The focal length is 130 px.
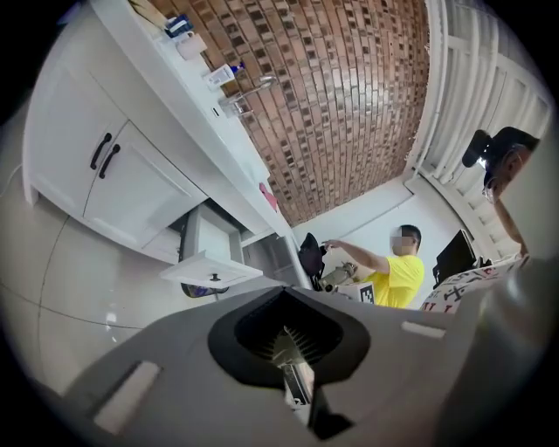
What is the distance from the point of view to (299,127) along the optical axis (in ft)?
2.60

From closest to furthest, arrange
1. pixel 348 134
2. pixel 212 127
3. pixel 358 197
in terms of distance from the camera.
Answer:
pixel 212 127
pixel 348 134
pixel 358 197

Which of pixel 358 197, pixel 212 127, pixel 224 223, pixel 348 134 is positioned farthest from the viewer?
pixel 358 197

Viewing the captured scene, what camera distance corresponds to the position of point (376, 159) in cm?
127.3

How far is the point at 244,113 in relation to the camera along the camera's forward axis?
61.2 centimetres

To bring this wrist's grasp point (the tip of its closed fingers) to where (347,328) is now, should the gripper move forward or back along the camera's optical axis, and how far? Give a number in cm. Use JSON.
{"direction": "back", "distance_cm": 6.0}

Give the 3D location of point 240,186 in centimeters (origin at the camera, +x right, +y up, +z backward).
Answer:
(-13.0, 10.8, -37.3)

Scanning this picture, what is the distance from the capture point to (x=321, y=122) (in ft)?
2.62

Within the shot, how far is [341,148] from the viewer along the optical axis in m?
1.04

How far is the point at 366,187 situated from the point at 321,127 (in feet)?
4.19

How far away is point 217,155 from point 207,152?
24mm

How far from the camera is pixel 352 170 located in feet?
4.36

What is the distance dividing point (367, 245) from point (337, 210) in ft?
2.16

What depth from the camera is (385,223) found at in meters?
1.61

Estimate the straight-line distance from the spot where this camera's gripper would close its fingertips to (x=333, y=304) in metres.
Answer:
0.04

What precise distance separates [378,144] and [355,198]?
0.92 meters

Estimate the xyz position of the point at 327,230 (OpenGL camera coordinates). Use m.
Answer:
(0.632, -0.110, -1.843)

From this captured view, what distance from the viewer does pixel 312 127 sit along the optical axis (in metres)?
0.82

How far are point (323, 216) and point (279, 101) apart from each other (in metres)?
1.57

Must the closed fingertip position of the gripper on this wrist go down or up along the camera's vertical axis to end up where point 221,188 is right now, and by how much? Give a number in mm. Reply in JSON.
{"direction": "up", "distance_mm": 159}

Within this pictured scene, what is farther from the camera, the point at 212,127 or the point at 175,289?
the point at 175,289

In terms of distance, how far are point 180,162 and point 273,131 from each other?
699 mm

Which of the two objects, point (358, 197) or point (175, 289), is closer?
point (175, 289)

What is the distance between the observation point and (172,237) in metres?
0.49

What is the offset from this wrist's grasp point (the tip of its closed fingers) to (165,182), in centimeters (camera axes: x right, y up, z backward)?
(-33.8, 16.6, -17.4)

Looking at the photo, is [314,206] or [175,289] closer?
[175,289]

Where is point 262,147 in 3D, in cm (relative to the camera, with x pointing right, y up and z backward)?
(-15.1, 52.4, -83.1)
